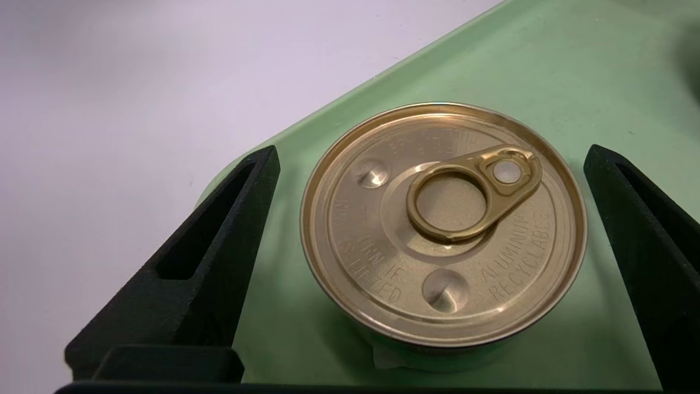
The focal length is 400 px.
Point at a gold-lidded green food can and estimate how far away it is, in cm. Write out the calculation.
Location: (443, 213)
Edges: (349, 130), (538, 319)
Size in the image = sqrt((538 - 349)^2 + (319 - 130)^2) = 267 px
True size ≈ 5.9 cm
Distance from the camera = focal length * true size / size in the image = 400 * 5.9 / 267 = 8.8 cm
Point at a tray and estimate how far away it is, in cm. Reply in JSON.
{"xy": [585, 58], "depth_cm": 16.9}
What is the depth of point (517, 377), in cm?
9.8
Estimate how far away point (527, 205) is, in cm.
8.5
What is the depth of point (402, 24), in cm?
18.6
